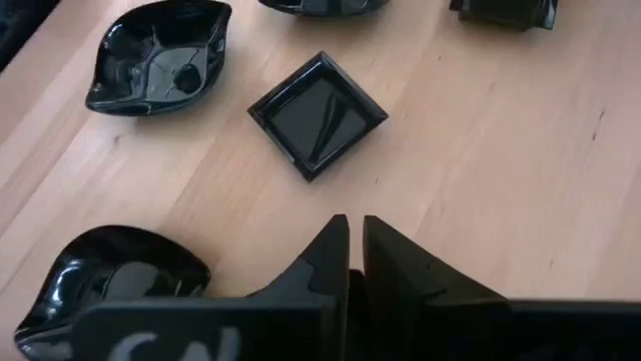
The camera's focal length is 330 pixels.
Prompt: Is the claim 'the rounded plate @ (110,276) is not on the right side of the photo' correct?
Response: Yes

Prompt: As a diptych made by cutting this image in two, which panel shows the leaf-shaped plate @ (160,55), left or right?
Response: Left

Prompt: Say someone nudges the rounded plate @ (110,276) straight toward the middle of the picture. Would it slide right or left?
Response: Right

